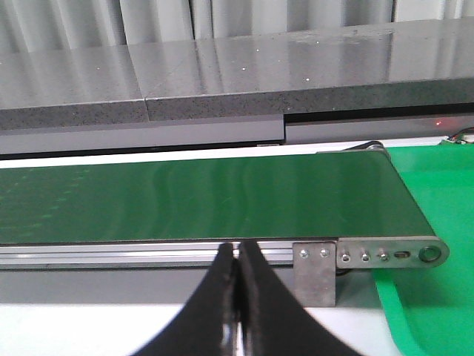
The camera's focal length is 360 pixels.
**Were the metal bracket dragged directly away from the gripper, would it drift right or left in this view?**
right

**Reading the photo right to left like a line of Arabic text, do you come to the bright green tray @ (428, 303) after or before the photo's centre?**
before

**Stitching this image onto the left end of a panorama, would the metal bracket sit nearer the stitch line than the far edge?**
yes

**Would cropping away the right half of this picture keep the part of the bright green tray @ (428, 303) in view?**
no

